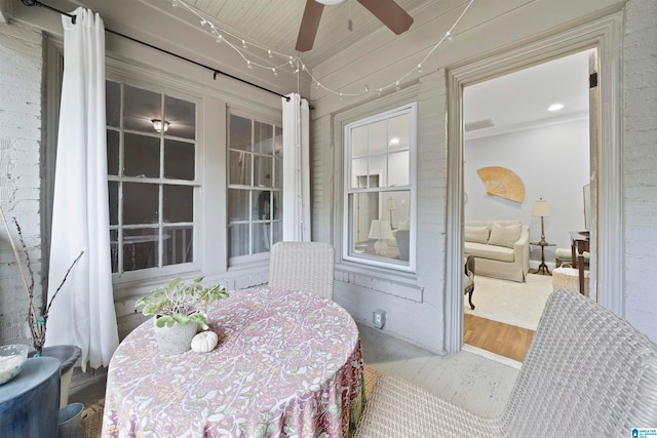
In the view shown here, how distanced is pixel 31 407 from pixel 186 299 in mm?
722

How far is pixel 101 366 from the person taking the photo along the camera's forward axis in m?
1.83

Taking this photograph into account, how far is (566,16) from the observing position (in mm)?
1560

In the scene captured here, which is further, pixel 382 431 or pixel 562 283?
pixel 562 283

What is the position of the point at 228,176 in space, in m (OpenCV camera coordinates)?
(-1.01, -0.43, 2.57)

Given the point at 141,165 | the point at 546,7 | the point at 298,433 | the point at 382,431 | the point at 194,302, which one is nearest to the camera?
the point at 298,433

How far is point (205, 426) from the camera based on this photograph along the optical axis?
2.07 feet

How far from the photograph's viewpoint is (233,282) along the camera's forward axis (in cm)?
252

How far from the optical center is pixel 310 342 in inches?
39.3

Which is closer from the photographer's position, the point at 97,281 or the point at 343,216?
the point at 97,281

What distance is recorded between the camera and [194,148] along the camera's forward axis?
7.78ft

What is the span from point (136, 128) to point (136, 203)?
2.00ft

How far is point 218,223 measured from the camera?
96.0 inches

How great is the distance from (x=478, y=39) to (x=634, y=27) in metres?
0.79

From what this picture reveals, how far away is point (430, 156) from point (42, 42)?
2797 millimetres

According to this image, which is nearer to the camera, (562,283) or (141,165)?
(141,165)

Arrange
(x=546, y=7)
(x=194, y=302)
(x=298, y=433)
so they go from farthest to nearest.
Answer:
(x=546, y=7) → (x=194, y=302) → (x=298, y=433)

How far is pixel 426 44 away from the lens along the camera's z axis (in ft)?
6.97

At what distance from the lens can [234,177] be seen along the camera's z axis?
2.64 m

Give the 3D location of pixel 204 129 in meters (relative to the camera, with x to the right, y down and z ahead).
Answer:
(-1.15, -0.83, 2.36)

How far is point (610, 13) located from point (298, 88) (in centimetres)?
252

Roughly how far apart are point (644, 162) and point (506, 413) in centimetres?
152

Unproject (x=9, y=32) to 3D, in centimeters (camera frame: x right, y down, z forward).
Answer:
(-191, -112, 152)
